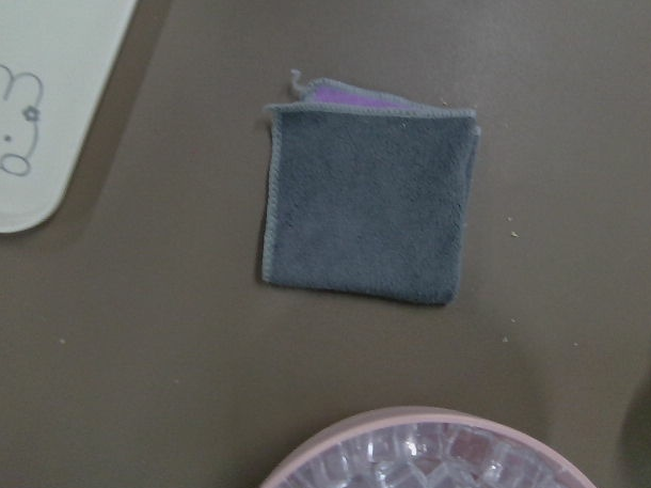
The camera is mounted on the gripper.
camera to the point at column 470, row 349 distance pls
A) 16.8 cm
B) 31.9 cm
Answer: B
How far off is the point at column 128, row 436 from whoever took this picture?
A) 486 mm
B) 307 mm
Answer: B
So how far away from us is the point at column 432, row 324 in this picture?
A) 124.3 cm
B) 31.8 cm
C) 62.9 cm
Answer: B
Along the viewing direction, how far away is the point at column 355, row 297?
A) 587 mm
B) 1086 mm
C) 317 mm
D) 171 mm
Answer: C
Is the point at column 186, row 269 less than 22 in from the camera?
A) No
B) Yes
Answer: B
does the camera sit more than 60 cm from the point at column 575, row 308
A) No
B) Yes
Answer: A
